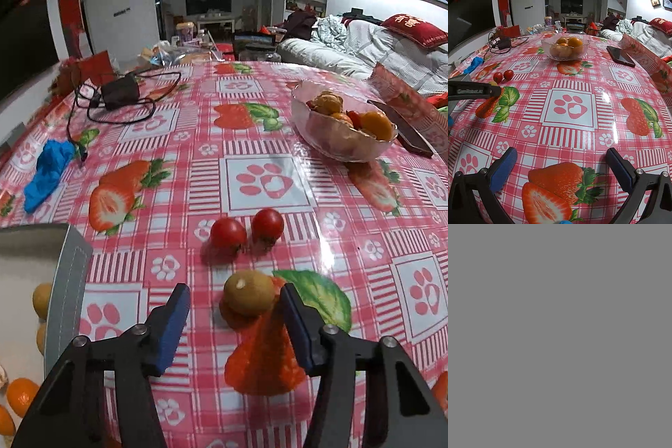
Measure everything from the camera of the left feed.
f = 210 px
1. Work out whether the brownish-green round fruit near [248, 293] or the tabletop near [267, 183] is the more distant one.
the tabletop
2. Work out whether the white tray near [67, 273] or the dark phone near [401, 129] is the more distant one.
the dark phone
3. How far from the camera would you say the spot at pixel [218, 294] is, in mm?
124 millimetres
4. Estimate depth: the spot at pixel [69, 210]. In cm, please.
17.1 centimetres
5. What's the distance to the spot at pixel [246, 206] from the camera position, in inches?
6.3 inches
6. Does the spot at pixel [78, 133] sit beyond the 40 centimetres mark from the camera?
no
